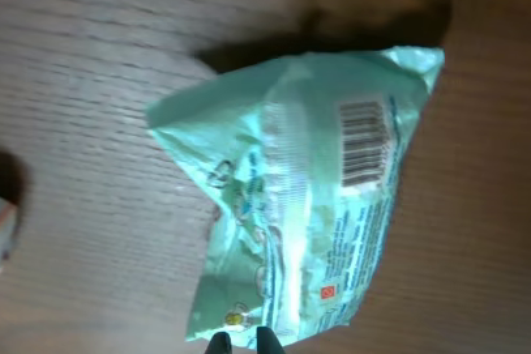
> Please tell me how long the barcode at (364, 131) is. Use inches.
0.9 inches.
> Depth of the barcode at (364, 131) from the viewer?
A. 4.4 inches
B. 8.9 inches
A.
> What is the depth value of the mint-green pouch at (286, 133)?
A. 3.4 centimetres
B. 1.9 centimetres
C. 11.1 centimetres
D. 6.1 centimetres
C.
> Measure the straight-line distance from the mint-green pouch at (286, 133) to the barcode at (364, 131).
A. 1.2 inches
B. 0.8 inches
B.
